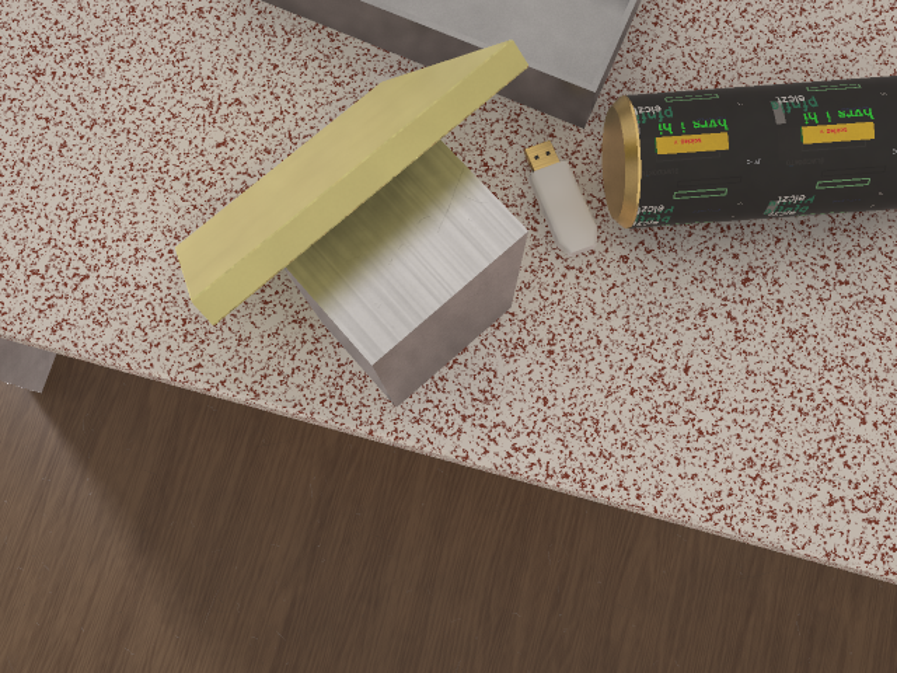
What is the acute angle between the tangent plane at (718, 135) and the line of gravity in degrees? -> 83 deg
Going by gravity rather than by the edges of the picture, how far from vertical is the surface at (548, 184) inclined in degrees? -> 89 deg
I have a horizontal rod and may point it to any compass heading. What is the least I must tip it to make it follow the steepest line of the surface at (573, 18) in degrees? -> 0 deg
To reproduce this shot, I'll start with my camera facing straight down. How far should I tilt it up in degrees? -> 13 deg
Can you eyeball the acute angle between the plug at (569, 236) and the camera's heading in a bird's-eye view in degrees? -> 17 deg
